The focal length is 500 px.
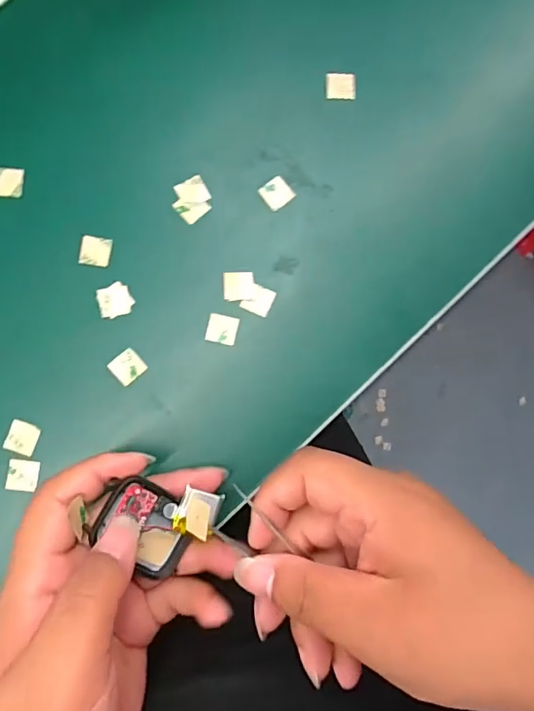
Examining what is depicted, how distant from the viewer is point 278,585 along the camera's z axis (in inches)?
8.12

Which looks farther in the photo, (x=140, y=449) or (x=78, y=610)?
(x=140, y=449)

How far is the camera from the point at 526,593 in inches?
7.56

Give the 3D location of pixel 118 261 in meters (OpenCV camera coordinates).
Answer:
(-0.082, -0.052, 0.275)

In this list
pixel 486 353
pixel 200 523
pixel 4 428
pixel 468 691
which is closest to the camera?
pixel 468 691

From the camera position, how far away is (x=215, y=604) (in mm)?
229

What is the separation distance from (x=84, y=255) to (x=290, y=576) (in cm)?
19.4

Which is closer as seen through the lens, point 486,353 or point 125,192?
point 125,192

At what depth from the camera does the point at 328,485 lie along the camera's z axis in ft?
0.67

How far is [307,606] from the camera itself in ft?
0.65

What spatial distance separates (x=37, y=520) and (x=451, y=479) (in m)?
0.98

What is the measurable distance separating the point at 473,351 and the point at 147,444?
882 mm

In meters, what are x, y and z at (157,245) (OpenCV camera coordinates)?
(-0.060, -0.061, 0.278)

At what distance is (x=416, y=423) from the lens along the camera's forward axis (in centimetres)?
102.9

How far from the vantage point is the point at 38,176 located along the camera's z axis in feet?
0.92

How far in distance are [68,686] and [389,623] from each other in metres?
0.12

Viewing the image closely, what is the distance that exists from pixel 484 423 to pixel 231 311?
91.0 cm

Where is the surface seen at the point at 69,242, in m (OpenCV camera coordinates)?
(-0.108, -0.062, 0.274)

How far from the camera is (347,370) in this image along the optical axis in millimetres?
1044

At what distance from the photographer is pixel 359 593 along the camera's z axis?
192 millimetres

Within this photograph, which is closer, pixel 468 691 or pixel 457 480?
pixel 468 691

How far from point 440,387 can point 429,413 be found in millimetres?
59

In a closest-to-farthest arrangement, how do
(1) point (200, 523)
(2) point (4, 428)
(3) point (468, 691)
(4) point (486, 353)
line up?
(3) point (468, 691), (1) point (200, 523), (2) point (4, 428), (4) point (486, 353)
